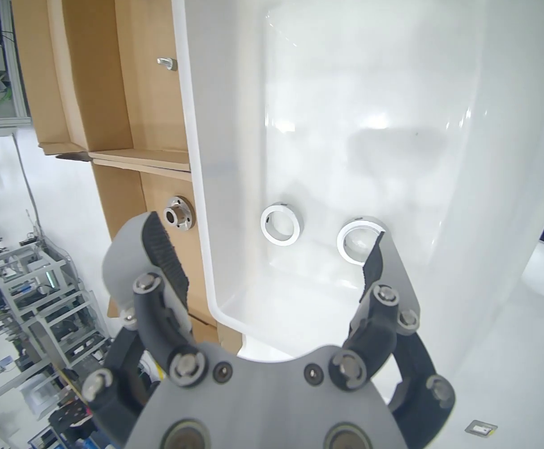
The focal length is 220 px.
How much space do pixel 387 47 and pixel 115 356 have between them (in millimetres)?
249

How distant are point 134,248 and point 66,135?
52.1 cm

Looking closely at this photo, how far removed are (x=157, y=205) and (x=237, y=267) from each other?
19.9 centimetres

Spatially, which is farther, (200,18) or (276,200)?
(276,200)

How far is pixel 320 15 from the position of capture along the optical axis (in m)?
0.17

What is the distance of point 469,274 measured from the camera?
18.1cm

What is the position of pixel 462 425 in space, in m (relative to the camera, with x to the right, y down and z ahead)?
(0.231, 0.244, 0.229)

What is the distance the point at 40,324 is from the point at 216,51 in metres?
4.08

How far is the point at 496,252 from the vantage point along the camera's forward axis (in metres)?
0.17

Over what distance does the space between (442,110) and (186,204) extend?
0.997 feet

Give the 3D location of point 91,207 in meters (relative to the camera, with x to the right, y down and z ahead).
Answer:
(-1.798, -0.167, 2.024)

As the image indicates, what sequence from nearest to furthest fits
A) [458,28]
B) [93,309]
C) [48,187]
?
[458,28], [48,187], [93,309]

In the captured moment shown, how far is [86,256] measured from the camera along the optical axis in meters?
2.56

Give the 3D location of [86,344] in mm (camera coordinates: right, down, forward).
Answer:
(-3194, 2068, 3412)

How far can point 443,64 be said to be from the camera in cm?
14.6

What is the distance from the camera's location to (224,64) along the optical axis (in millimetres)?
187

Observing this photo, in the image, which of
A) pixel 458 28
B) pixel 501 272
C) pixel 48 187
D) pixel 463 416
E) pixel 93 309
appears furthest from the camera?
pixel 93 309

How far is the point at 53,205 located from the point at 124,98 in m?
3.40

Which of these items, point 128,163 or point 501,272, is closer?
point 501,272

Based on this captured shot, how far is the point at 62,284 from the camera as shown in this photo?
2.95 meters

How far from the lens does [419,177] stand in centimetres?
17.8

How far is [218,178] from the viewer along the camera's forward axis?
0.22 metres

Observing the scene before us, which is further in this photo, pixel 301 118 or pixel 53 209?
pixel 53 209
